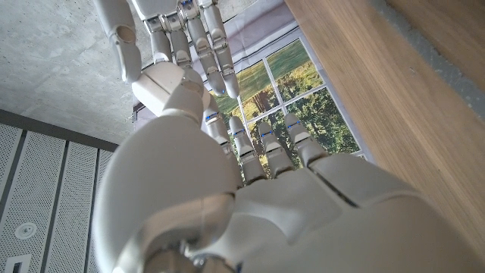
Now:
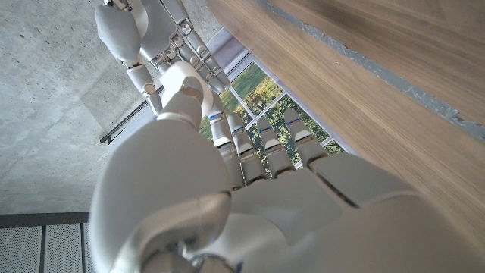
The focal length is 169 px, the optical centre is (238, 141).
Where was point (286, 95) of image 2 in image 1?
[324, 89]
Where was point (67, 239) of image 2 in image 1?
[85, 158]
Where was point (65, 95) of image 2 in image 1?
[99, 22]
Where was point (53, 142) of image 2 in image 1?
[83, 67]
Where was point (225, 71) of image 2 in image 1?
[265, 41]
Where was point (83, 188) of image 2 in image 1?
[104, 119]
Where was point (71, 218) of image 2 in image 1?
[91, 140]
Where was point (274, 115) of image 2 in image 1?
[304, 107]
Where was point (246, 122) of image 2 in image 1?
[272, 105]
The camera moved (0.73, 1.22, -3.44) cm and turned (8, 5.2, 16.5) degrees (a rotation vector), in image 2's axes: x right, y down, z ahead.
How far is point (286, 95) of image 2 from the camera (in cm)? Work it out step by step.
Match in image 1: (324, 89)
Lens distortion: small
Without the rotation = (324, 89) rotated by (-8, -5.2, -16.5) degrees = (289, 97)
Parallax in x = 289 - 286 = 3 px, too small to triangulate
Estimated depth ≈ 55.8 cm
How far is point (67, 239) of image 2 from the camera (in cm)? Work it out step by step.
Match in image 1: (85, 158)
Lens distortion: small, but non-square pixels can throw off triangulation
Estimated depth ≈ 109.0 cm
